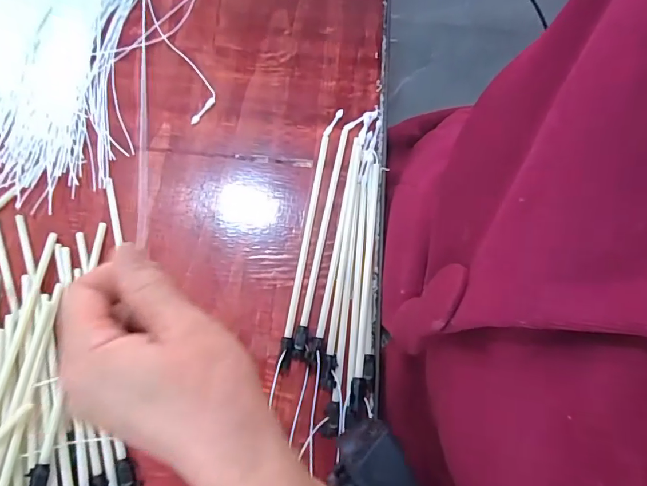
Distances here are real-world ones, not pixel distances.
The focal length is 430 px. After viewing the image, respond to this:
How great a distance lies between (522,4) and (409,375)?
1.338 metres

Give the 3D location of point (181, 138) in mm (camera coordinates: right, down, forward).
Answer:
(-128, -93, 380)

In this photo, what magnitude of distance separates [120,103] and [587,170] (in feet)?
1.234

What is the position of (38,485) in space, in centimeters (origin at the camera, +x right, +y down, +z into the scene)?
(-18.3, 15.5, 27.1)

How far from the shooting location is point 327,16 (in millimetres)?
425

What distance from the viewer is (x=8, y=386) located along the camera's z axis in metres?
0.294

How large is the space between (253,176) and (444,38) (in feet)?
3.565

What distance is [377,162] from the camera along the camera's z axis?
0.380m

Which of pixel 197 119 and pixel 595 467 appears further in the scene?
pixel 197 119

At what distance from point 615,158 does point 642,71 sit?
0.095 ft

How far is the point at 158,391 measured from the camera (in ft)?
0.566

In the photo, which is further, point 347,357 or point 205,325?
point 347,357

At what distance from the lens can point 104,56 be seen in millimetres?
390

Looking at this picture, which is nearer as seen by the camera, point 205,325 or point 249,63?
point 205,325

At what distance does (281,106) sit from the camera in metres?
0.392

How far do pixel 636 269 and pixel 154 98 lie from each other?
38.3 centimetres

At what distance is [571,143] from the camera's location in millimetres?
161

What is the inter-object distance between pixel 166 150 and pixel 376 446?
0.296 metres

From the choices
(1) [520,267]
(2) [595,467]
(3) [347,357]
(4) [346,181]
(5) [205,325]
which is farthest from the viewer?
(4) [346,181]

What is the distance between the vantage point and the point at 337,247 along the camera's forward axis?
362 mm

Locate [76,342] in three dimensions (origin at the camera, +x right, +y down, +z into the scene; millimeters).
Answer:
(-104, 42, 179)

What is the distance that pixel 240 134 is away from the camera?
383 millimetres

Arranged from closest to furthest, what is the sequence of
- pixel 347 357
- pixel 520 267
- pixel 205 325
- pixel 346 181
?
pixel 520 267 < pixel 205 325 < pixel 347 357 < pixel 346 181
